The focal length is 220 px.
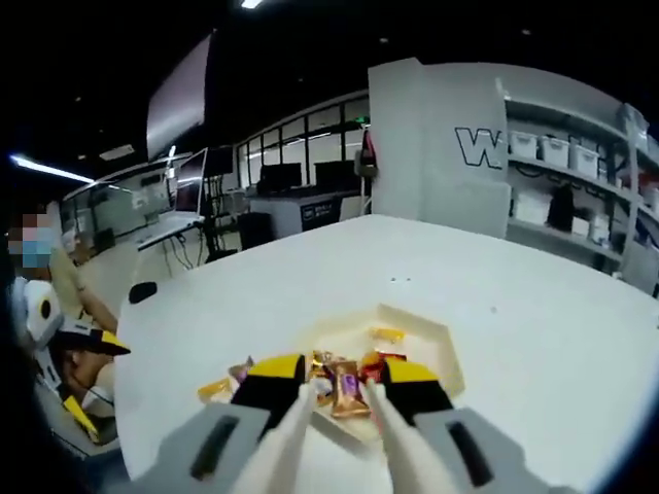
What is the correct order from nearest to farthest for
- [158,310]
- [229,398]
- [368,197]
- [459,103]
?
[229,398] < [158,310] < [459,103] < [368,197]

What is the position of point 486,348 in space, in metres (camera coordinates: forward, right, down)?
(0.254, 0.225, 0.139)

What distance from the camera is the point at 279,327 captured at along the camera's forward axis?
33.4 cm

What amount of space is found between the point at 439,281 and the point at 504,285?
0.179 m

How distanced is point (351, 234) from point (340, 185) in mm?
2330

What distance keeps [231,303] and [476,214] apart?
1016mm

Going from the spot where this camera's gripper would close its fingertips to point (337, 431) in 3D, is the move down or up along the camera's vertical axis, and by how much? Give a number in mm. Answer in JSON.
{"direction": "down", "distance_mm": 125}

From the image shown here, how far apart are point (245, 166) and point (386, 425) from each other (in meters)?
6.116

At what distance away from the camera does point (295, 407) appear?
6.0cm

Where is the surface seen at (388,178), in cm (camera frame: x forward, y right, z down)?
(243.0, 58.8, -95.8)

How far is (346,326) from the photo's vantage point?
1.029 ft

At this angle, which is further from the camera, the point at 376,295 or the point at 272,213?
the point at 272,213

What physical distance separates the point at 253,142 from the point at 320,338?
587.1 centimetres

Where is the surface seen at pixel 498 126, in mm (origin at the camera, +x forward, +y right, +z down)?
(1531, 1733, -1440)

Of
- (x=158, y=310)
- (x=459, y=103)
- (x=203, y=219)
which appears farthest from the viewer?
(x=459, y=103)

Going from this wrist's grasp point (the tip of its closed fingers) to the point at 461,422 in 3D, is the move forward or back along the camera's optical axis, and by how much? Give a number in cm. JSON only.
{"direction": "back", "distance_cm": 7.9}

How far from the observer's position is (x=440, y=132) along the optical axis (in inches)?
79.20

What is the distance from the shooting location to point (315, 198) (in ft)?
7.296

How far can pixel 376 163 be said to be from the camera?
96.01 inches

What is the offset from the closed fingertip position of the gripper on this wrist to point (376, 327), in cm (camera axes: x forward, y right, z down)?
(18.9, 4.5, 5.2)

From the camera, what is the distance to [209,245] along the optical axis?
2.663 ft

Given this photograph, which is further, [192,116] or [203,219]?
[203,219]

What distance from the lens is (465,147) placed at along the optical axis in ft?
6.213

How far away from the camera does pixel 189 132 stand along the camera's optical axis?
0.459 metres

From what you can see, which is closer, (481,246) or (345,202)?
(481,246)

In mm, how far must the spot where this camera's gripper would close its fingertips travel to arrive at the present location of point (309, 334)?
176

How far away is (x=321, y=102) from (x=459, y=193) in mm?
3281
